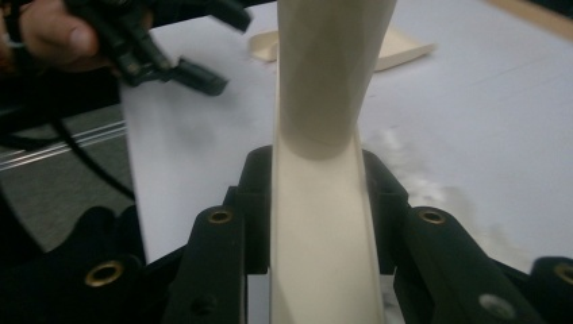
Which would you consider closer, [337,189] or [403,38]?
[337,189]

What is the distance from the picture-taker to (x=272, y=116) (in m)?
0.275

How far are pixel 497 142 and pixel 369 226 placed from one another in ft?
0.766

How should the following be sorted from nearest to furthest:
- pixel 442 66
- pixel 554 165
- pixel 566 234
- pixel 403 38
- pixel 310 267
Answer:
pixel 310 267, pixel 566 234, pixel 554 165, pixel 442 66, pixel 403 38

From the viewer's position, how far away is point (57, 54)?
0.736 feet

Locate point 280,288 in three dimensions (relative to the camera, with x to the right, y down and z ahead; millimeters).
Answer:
(-1, 31, 71)

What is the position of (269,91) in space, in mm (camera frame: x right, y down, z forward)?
(-17, -72, 298)

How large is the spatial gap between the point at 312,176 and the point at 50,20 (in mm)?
225

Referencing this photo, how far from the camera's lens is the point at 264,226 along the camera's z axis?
0.079 metres

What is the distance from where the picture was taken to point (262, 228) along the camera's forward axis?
79 millimetres

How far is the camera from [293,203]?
0.084 meters

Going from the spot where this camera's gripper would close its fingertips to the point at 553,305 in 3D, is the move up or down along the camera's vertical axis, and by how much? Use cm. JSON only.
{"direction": "down", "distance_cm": 2.0}

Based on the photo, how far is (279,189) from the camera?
0.282ft

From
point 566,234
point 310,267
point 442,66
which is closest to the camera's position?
point 310,267

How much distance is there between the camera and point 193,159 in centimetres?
24.4

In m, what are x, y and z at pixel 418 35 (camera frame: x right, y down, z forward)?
(0.163, -0.156, 0.361)

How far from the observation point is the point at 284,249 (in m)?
0.076

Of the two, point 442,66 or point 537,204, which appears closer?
point 537,204

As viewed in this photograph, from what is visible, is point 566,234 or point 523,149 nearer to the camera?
point 566,234

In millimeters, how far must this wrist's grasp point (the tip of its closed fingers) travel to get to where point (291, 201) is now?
30

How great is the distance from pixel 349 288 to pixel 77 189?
1.253 m

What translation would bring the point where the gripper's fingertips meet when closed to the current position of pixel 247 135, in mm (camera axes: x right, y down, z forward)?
(-42, -30, 148)

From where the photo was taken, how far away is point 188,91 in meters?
0.301

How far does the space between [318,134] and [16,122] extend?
327 mm

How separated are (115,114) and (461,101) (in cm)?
139.1

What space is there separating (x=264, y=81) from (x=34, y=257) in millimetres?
324

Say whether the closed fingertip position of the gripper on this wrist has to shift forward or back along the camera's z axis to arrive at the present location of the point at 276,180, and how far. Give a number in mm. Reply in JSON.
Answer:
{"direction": "back", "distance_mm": 25}
